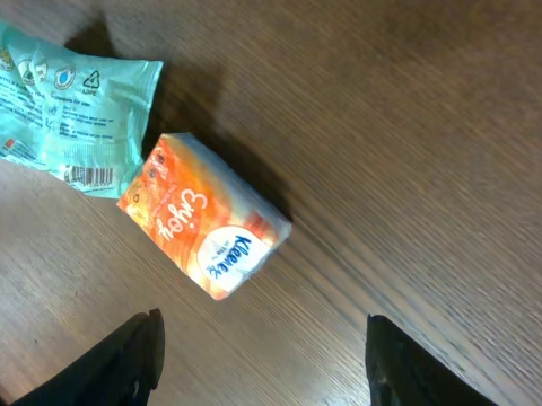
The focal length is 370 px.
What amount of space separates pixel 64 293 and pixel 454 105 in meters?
0.273

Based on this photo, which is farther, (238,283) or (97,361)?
(238,283)

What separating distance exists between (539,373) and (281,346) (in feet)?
0.394

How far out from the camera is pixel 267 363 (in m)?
0.214

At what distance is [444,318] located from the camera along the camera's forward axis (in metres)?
0.174

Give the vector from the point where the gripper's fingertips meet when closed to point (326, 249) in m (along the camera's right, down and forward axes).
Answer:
(0.032, -0.011, 0.091)

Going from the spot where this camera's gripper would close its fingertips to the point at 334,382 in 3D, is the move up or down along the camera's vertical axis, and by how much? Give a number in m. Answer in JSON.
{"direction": "down", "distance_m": 0.064}

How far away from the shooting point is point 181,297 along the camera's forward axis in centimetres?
22.4

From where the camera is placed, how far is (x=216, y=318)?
0.219m

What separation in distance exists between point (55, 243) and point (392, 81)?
0.782ft

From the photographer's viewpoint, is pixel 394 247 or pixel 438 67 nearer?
pixel 438 67

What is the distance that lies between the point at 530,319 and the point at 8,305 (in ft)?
1.155

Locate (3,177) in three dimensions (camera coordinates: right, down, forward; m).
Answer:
(-0.194, -0.018, 0.255)

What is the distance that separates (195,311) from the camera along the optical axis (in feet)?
0.732

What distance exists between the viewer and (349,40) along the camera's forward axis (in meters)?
0.160

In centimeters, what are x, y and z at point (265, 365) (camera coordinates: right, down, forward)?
(-0.3, 9.6, 21.4)

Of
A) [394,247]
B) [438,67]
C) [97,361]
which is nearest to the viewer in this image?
[97,361]

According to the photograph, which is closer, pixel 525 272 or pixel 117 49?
pixel 525 272

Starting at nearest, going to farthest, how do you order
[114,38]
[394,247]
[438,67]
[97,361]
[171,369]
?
[97,361], [438,67], [394,247], [114,38], [171,369]

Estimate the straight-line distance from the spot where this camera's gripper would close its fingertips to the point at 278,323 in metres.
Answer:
0.115

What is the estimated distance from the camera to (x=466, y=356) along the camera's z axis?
0.174 m

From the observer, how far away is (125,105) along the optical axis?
173 mm

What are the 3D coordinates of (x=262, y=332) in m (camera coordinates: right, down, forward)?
(-0.005, 0.074, 0.210)

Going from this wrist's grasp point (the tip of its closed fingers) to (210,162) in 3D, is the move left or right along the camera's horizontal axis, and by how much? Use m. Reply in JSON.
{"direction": "left", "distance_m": 0.025}

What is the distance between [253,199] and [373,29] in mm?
90

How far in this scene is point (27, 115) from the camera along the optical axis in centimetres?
18.2

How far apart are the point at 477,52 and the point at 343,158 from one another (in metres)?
0.066
